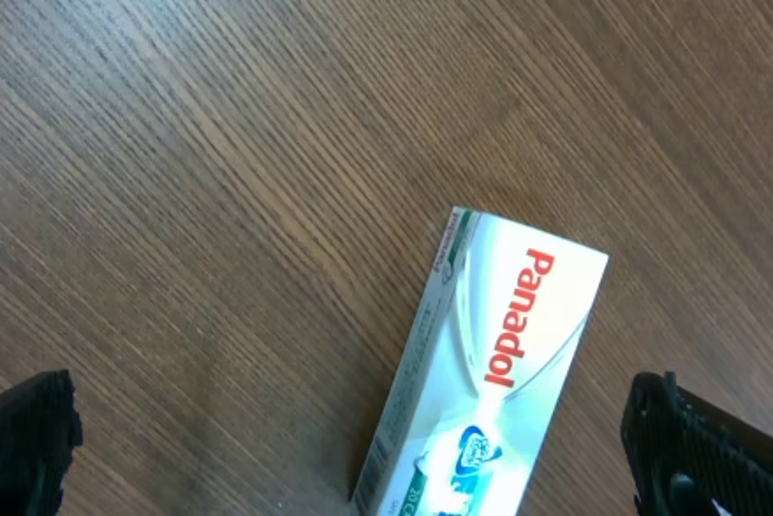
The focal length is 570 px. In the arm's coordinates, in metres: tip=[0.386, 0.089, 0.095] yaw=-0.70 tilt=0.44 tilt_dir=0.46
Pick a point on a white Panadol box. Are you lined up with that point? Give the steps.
White Panadol box: at (515, 277)
Where the gripper would land: (295, 278)
Offset right in the image ~ 0.071 m
Offset up in the image ~ 0.002 m
Image right, in the arm's axes = (cos(yaw), sin(yaw)) = (cos(-0.70), sin(-0.70)) = (0.765, -0.644)
Image up, in the arm's axes = (-sin(yaw), cos(yaw)) = (0.644, 0.765)
Move = offset right * image right + offset up * image up = 0.071 * (0.765, -0.644) + 0.002 * (0.644, 0.765) = (0.056, -0.044) m
New position = tip + move = (0.386, 0.089) + (0.056, -0.044) = (0.442, 0.045) m
Length of the move = sqrt(0.056**2 + (-0.044)**2) = 0.071 m
Lined up (within 0.02 m)? 0.071 >= 0.02, so no
